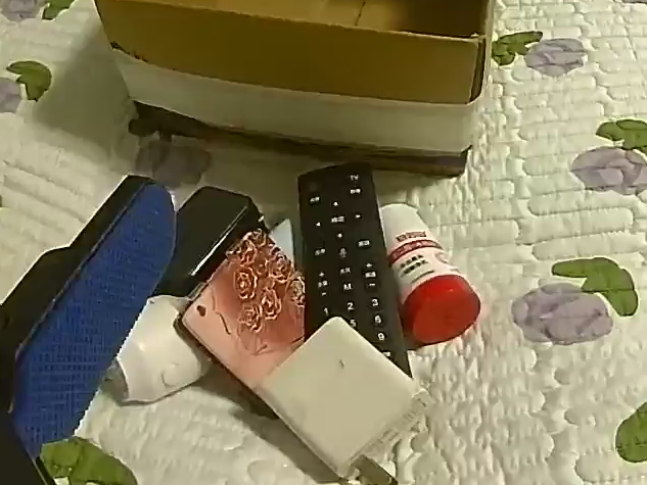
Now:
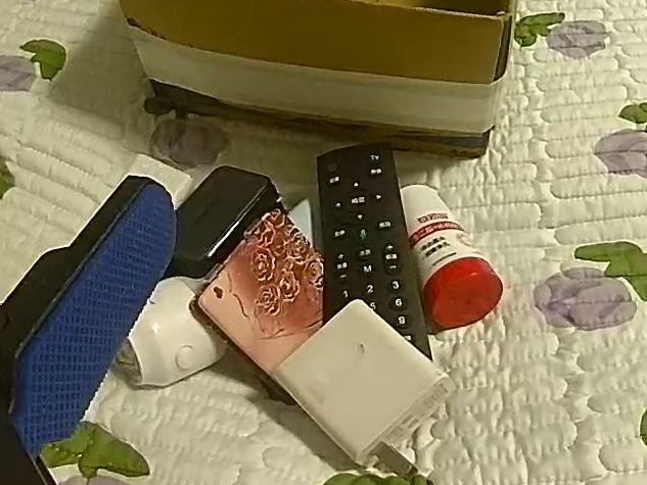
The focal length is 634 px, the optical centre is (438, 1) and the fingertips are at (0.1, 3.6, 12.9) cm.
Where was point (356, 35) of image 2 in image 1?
[335, 57]
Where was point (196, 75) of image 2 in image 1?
[179, 96]
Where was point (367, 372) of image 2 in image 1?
[347, 387]
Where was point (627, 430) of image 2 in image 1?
[603, 442]
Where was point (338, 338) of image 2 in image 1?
[319, 354]
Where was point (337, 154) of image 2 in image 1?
[318, 174]
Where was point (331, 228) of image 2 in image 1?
[312, 246]
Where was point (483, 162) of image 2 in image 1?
[462, 181]
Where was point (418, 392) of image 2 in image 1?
[397, 406]
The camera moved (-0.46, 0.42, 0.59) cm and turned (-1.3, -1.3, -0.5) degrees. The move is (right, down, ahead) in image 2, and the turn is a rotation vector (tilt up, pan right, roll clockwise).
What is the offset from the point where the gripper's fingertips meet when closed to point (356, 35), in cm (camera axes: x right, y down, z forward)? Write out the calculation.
In image 1: (335, 57)
Lens distortion: small
Without the rotation = (335, 57) rotated by (1.3, 1.3, 0.5) degrees = (349, 42)
Shift in x = 349 - 356 = -7 px, too small to triangulate
Depth by eye ≈ 30.8 cm
Right of the camera = (x - centre x) * depth / focal length = (356 - 438) * 30.8 / 634 = -4.0 cm
Down from the camera = (y - centre y) * depth / focal length = (35 - 1) * 30.8 / 634 = 1.7 cm
Offset = (right, down, depth) - fingertips = (-4.0, 1.7, 30.8) - (0.1, 3.6, 12.9) = (-4.1, -1.9, 17.9) cm
Between the fingers? no
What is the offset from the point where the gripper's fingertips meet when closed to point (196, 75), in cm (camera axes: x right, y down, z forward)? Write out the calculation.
In image 1: (179, 96)
Lens distortion: too large to triangulate
Depth by eye ≈ 34.4 cm
Right of the camera ≈ -13.9 cm
Down from the camera ≈ 4.2 cm
Offset = (right, down, depth) - fingertips = (-13.9, 4.2, 34.4) - (0.1, 3.6, 12.9) = (-14.0, 0.6, 21.5) cm
Between the fingers? no
